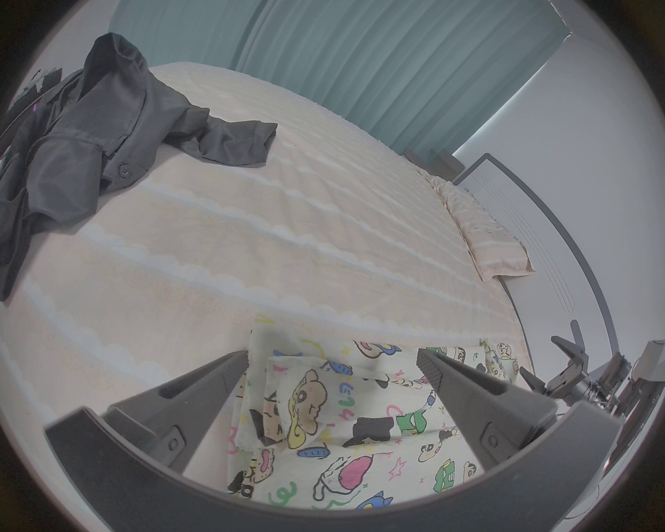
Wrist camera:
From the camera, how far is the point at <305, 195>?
0.240m
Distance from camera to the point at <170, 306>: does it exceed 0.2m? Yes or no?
no
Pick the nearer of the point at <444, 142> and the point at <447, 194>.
the point at <447, 194>
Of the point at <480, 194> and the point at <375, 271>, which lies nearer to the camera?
the point at <375, 271>
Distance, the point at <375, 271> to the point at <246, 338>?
0.170m
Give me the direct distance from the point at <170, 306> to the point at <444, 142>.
1.891m
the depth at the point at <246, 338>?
0.117m
